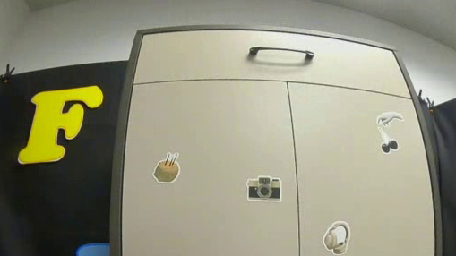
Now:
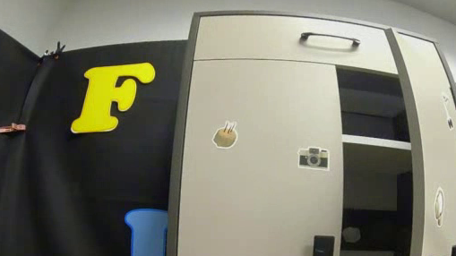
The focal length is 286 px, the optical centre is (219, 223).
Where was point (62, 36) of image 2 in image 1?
[13, 57]
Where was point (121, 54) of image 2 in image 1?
[69, 76]
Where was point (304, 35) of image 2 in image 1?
[253, 50]
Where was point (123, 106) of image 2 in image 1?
[69, 134]
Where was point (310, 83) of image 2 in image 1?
[259, 104]
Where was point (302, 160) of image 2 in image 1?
[251, 192]
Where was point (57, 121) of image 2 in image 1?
[5, 150]
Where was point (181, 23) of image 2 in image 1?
[127, 42]
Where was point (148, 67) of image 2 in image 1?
[96, 90]
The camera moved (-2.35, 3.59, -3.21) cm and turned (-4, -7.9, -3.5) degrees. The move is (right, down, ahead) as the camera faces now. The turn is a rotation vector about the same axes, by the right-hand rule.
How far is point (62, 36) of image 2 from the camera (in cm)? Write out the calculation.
In image 1: (13, 57)
Lens distortion: too large to triangulate
Depth by eye ~ 91.6 cm
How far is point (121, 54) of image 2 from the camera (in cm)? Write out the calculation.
In image 1: (69, 76)
Lens distortion: too large to triangulate
Depth by eye ~ 87.7 cm
